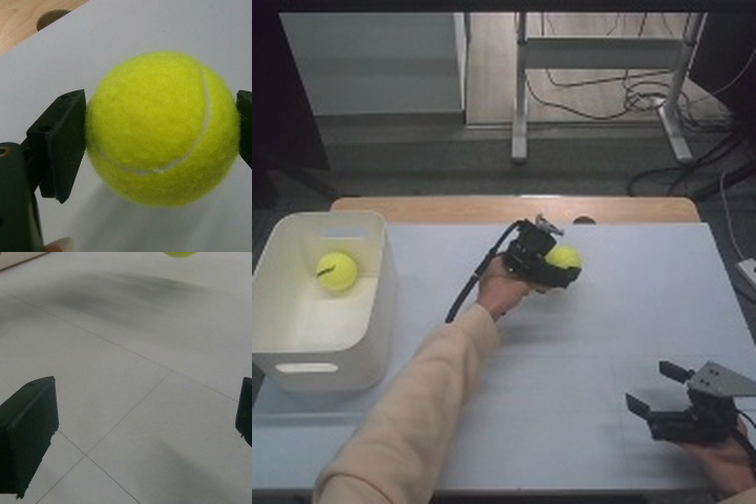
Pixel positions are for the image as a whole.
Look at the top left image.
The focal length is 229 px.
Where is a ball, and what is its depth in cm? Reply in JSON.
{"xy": [162, 128], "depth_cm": 6.6}
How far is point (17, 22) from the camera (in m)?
0.253
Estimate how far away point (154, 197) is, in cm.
7.9
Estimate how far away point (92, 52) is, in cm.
21.3
